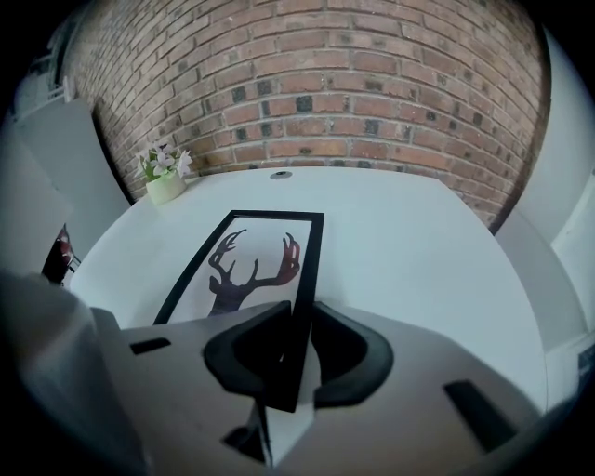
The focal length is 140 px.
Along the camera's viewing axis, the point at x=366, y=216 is 215 mm out.
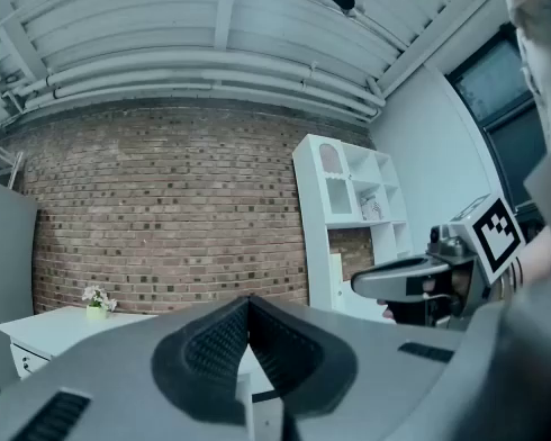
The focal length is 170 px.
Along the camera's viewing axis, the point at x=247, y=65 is 1135 mm out.
